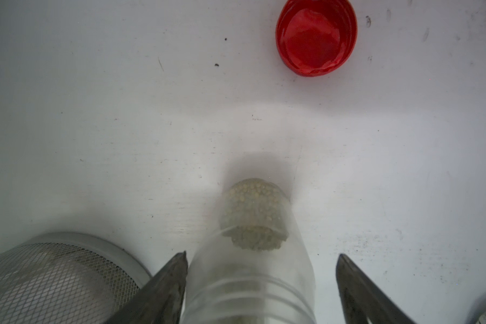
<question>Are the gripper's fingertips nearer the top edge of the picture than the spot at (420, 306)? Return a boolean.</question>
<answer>true</answer>
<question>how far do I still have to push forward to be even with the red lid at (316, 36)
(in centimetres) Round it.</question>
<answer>~12 cm</answer>
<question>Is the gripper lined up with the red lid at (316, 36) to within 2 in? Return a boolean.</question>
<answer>false</answer>
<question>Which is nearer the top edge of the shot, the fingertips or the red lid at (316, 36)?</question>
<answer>the red lid at (316, 36)</answer>
